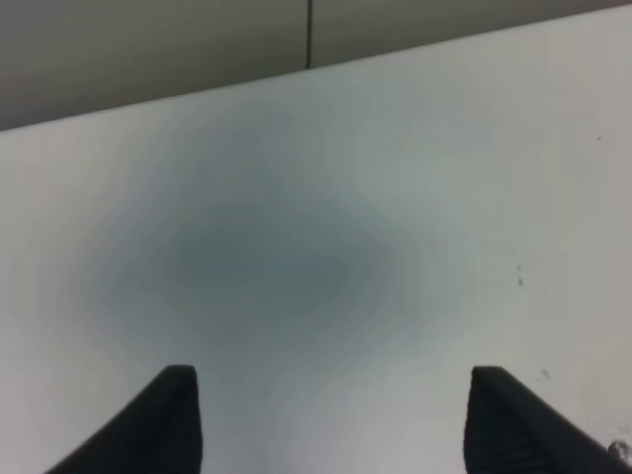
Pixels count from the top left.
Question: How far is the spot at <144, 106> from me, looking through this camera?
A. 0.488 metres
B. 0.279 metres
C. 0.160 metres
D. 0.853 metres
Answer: B. 0.279 metres

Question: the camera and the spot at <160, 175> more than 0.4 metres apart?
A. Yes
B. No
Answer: B. No

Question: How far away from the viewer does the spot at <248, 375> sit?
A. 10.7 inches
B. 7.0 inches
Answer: A. 10.7 inches

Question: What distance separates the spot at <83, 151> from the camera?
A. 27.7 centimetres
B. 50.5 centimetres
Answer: A. 27.7 centimetres

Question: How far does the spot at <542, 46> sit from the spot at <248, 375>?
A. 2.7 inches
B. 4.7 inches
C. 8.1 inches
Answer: C. 8.1 inches

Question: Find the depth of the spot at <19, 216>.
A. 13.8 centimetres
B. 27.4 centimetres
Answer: B. 27.4 centimetres

